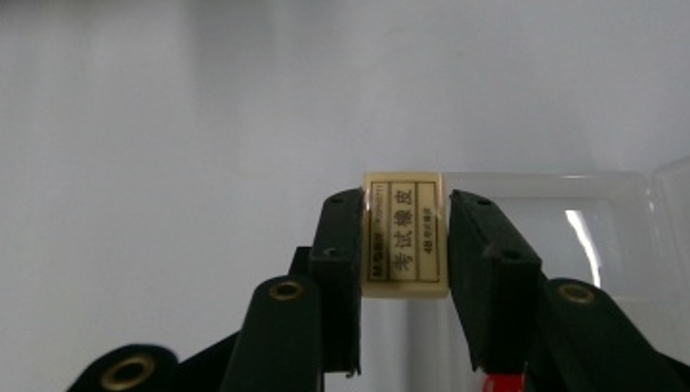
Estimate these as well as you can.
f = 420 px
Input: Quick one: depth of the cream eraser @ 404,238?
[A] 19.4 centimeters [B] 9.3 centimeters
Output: B
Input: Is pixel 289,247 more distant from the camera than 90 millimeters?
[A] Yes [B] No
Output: A
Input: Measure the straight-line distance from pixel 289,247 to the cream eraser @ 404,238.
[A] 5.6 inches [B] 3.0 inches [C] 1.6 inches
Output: B
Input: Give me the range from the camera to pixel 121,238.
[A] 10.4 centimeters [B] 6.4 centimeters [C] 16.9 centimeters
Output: C
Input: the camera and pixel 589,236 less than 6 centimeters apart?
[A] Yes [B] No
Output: B
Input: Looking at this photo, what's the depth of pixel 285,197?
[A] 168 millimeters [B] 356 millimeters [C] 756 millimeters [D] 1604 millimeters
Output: A
